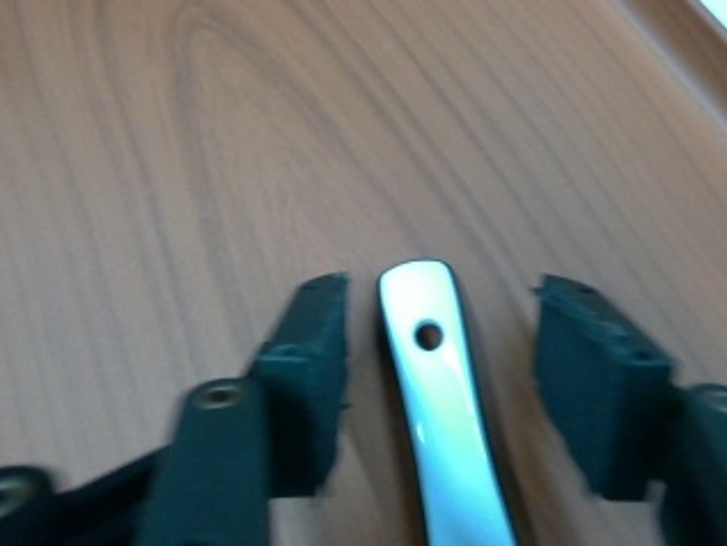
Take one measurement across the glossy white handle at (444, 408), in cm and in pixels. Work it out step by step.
Physical size ≈ 1.4 cm
Opposite edges: (408, 417), (479, 401)
Size in pixels = sqrt((479 - 408)^2 + (417 - 401)^2) = 73 px
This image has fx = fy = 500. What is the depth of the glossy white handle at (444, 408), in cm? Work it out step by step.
Distance from the camera = focal length * physical size / size in pixels = 500 * 1.4 / 73 = 9.6 cm
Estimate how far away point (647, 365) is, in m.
0.066
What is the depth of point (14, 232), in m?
0.125
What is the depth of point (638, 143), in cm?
12.9
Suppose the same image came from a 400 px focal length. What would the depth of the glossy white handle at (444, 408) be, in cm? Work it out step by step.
Distance from the camera = focal length * physical size / size in pixels = 400 * 1.4 / 73 = 7.7 cm
